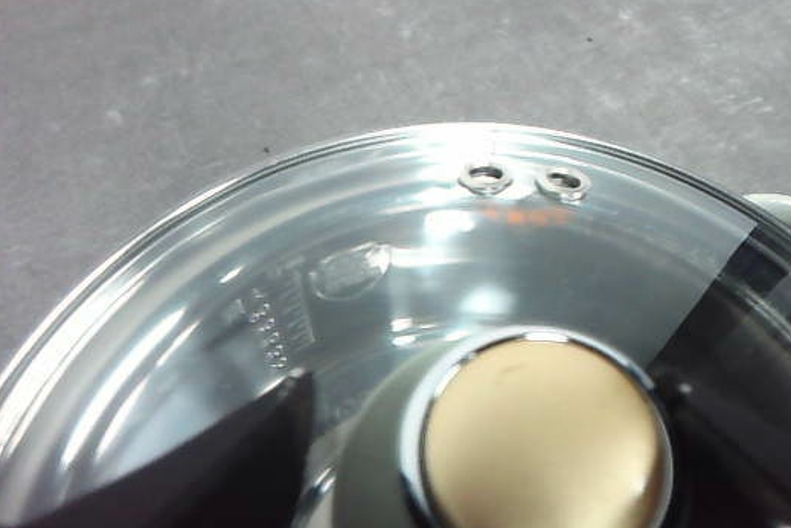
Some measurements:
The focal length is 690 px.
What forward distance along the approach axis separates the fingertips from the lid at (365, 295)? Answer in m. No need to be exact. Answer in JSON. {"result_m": 0.08}
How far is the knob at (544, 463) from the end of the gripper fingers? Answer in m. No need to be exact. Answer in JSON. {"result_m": 0.03}
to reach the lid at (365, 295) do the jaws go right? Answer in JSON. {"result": false}
